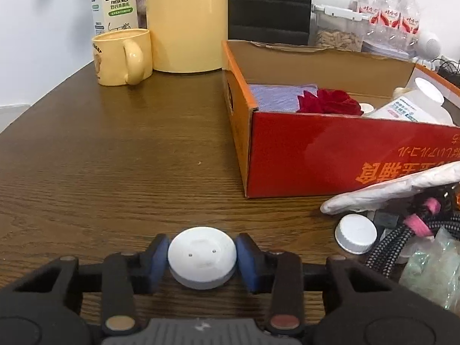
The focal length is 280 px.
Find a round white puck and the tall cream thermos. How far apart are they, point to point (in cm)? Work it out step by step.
Round white puck: at (202, 258), depth ≈ 14.5 cm
Tall cream thermos: at (186, 14), depth ≈ 38.7 cm
Difference across the image ≈ 29.1 cm
Depth difference = 38.7 − 14.5 = 24.2 cm
Total distance = √(difference across the image² + depth difference²) = √(29.1² + 24.2²) = 37.8 cm
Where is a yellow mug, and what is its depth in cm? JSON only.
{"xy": [120, 56], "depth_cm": 38.0}
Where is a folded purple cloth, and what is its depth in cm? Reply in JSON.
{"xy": [276, 96], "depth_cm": 29.7}
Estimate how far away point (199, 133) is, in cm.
28.8
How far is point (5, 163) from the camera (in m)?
0.25
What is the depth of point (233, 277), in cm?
15.1
